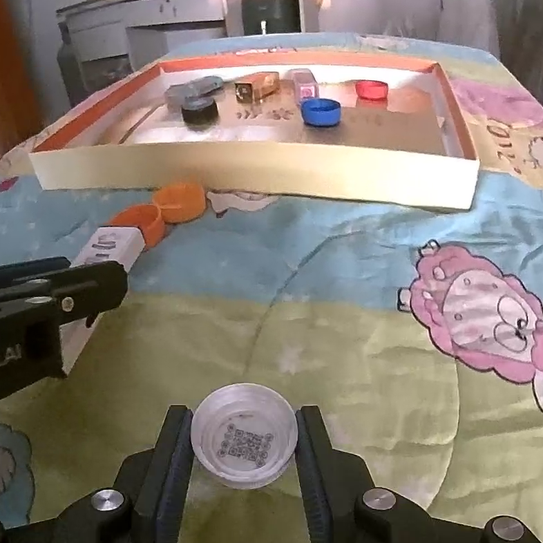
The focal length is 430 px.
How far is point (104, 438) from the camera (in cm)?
14.6
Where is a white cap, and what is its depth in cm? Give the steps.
Pixel: (245, 425)
Edges: (244, 383), (244, 488)
Size in the image = 488 - 383 = 105 px
Actual size: about 3.1 cm
Distance from the camera = focal length * actual size / size in the image = 430 * 3.1 / 105 = 12.7 cm
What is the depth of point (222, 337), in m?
0.173
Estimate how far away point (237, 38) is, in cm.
64.9
